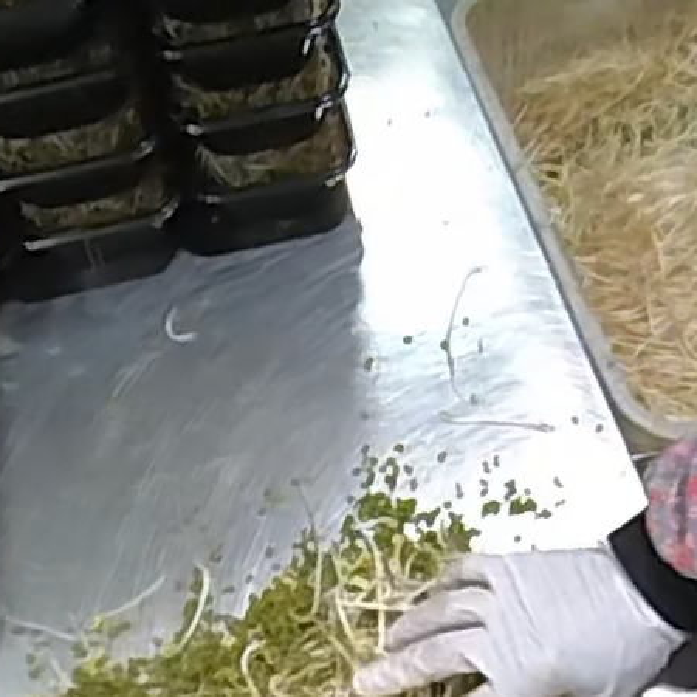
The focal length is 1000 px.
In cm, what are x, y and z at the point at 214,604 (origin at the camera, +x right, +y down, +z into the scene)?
(-7.7, 14.8, 61.3)

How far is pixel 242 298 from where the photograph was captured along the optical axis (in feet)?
2.320

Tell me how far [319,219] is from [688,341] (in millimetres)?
510

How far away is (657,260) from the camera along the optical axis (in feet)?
3.528

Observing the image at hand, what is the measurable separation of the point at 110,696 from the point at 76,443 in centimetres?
16.0

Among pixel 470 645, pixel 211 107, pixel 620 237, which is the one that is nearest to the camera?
pixel 470 645

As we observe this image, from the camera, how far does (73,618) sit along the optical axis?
0.616 m

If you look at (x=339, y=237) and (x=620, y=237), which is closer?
(x=339, y=237)

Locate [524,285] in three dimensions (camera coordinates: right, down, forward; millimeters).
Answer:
(124, -45, 698)

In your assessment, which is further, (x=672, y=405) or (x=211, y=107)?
(x=672, y=405)

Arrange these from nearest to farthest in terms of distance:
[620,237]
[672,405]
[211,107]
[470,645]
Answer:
[470,645] < [211,107] < [672,405] < [620,237]

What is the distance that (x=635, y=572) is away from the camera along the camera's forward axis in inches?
21.04

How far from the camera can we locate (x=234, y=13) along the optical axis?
22.63 inches

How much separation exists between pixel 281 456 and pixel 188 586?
0.311ft

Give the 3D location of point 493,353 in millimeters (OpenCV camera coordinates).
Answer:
(99, 3, 677)

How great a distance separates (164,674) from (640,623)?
0.264m

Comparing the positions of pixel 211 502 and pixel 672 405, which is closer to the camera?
pixel 211 502

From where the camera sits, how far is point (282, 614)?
591 millimetres

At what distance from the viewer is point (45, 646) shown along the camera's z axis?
23.99 inches

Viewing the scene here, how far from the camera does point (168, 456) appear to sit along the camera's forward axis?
0.661 metres

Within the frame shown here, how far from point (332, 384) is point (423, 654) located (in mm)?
197

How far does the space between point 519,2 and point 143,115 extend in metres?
0.669

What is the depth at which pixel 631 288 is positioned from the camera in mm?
1085
